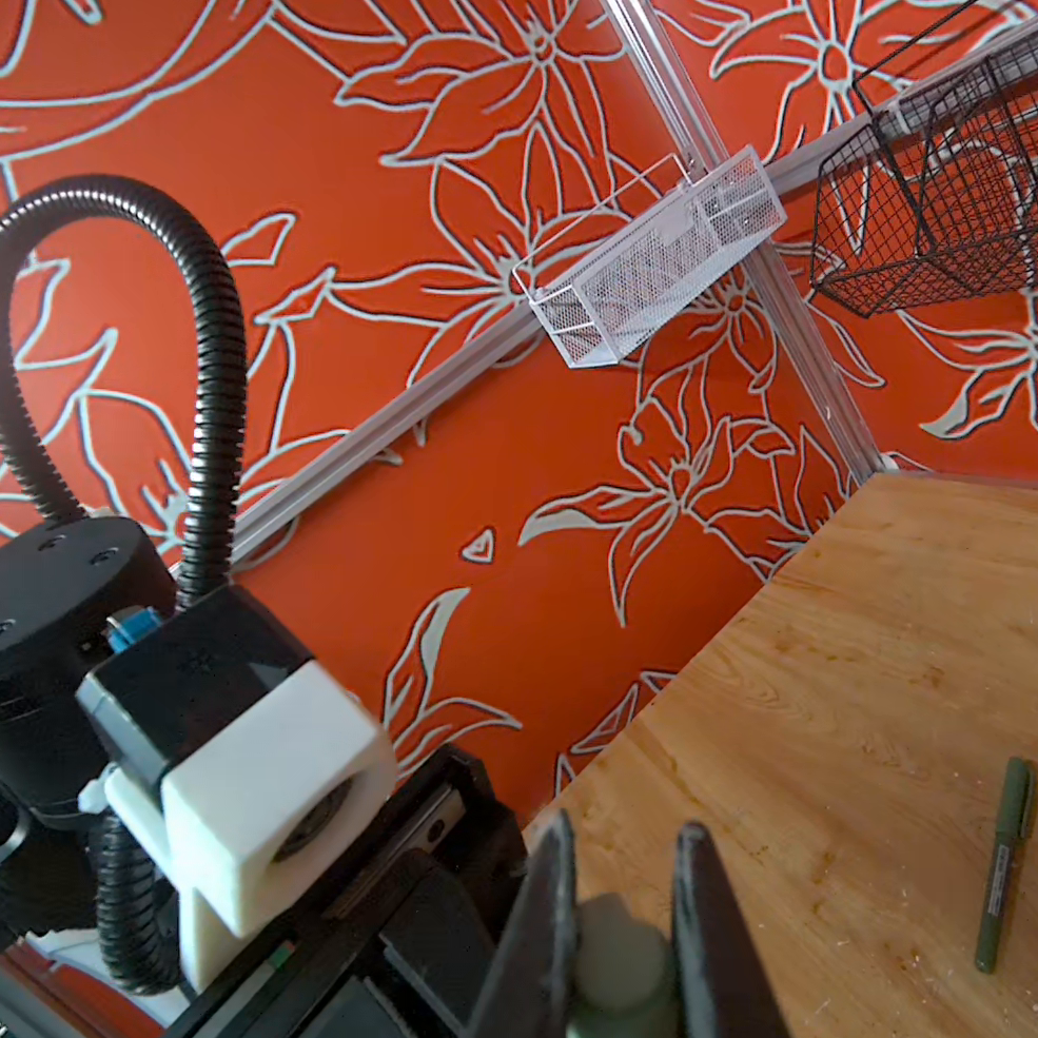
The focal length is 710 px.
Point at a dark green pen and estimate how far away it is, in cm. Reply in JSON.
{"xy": [1018, 791], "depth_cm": 48.8}
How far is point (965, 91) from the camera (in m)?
0.556
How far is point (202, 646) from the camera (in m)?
0.130
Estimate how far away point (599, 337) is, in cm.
72.3
